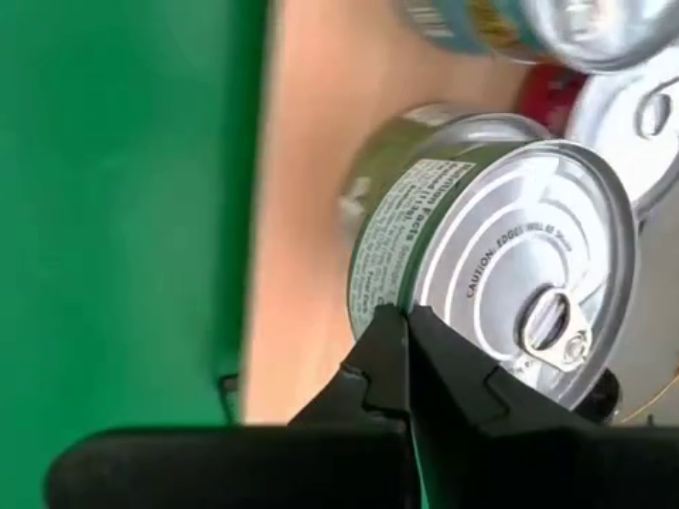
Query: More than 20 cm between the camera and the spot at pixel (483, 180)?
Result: No
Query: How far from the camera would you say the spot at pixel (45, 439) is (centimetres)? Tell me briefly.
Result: That's 22.4 cm.
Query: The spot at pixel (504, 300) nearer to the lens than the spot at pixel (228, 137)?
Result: Yes
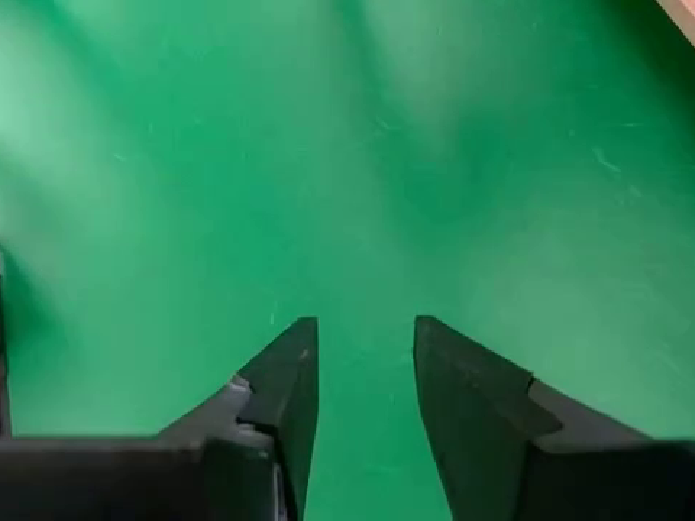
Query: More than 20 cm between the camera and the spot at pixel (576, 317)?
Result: Yes
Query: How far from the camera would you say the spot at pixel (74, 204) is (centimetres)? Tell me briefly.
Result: That's 34.4 cm.
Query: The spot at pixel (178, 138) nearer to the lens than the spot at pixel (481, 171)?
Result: No
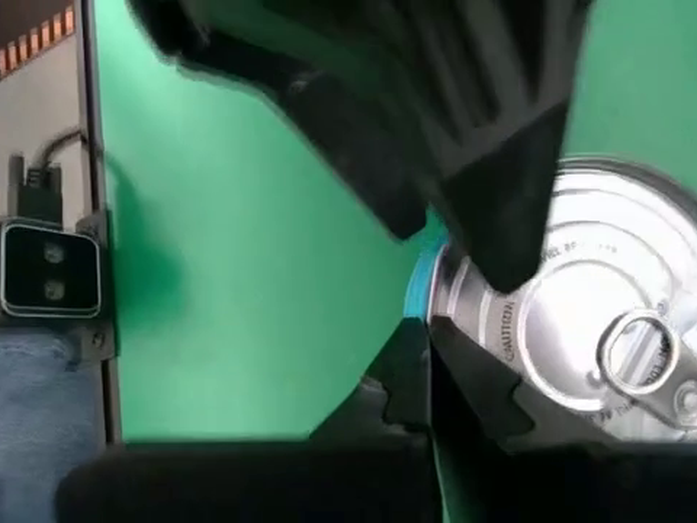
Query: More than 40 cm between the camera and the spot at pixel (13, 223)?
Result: No
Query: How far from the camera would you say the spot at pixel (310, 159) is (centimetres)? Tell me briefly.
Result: That's 21.4 cm.
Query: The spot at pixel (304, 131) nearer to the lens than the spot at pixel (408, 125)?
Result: No
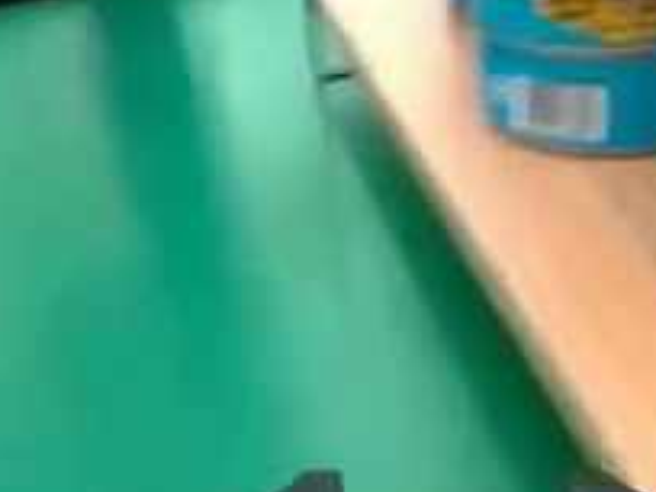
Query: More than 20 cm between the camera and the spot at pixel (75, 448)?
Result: Yes
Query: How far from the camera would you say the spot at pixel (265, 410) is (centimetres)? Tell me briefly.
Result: That's 30.0 cm.
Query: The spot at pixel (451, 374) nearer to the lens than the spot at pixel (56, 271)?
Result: Yes
